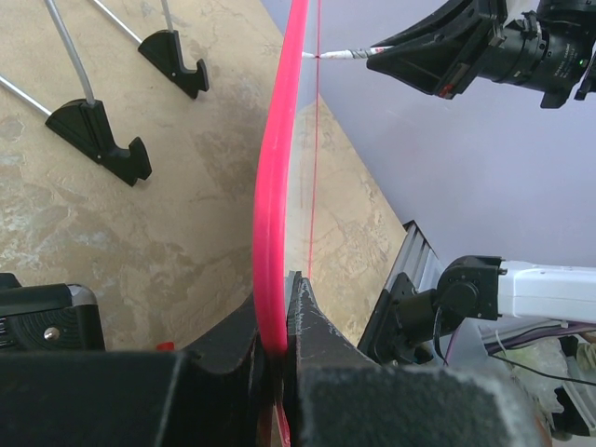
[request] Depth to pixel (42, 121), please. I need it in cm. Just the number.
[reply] 25.5
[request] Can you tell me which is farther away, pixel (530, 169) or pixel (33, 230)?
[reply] pixel (530, 169)
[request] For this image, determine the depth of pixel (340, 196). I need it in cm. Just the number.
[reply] 56.5
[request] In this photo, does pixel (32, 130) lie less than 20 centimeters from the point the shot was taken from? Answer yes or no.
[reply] no
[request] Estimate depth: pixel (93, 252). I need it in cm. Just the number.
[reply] 24.3
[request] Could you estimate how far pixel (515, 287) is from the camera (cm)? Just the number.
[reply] 39.9
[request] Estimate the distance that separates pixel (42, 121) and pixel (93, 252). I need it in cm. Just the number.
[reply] 10.3
